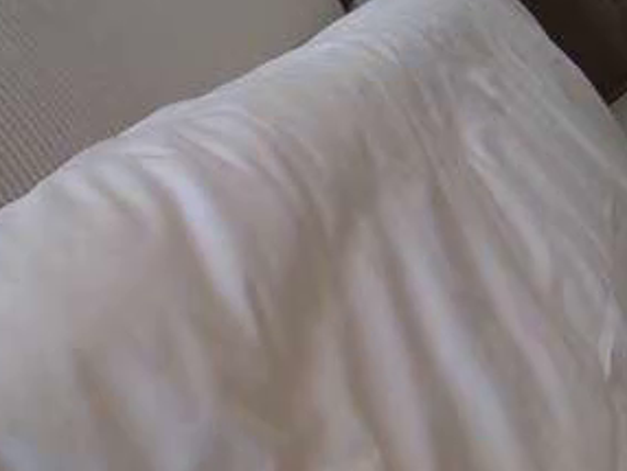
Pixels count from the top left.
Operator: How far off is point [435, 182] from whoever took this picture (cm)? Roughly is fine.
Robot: ~62 cm.
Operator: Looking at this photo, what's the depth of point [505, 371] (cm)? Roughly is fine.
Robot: ~48 cm.
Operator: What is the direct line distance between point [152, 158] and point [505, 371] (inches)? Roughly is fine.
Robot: ~9 in.
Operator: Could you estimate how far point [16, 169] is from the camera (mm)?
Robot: ~579 mm.
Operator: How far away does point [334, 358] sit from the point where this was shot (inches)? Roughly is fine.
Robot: ~15 in.
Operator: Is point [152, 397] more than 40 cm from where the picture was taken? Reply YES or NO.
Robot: NO.
